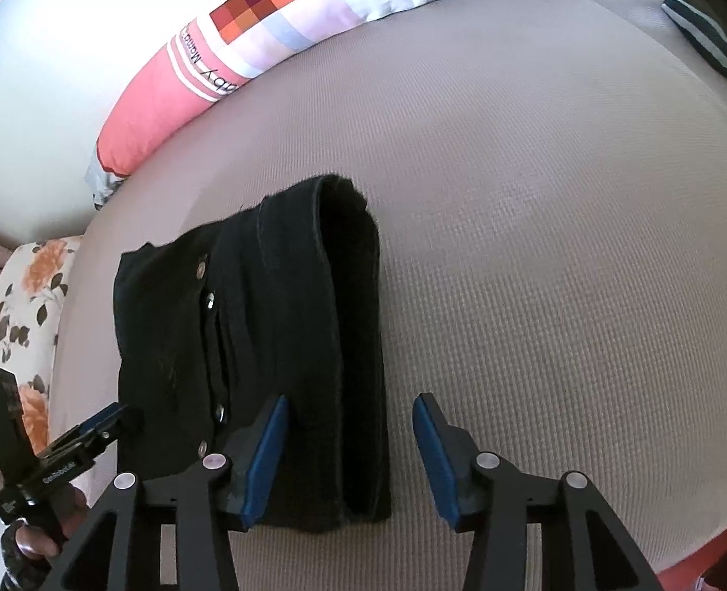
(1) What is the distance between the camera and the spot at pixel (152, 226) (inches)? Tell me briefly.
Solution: Roughly 13 in.
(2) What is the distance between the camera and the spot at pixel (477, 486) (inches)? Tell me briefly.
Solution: Roughly 3 in.
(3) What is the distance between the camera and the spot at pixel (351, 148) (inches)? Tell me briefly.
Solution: Roughly 9 in.
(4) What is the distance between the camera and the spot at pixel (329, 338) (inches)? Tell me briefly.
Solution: Roughly 5 in.
